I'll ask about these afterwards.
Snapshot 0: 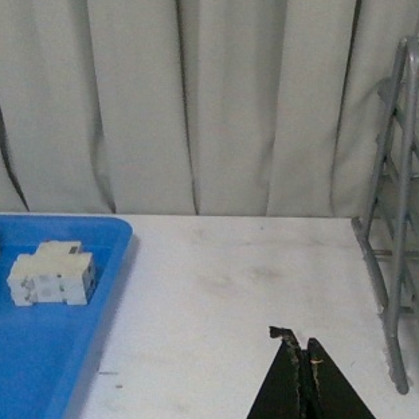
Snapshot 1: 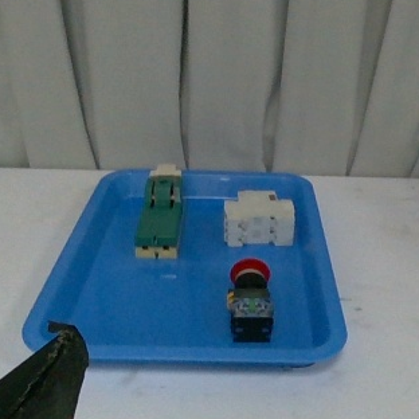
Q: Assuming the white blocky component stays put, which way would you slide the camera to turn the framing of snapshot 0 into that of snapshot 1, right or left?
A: left
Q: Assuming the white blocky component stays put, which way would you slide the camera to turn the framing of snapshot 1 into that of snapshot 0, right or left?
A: right
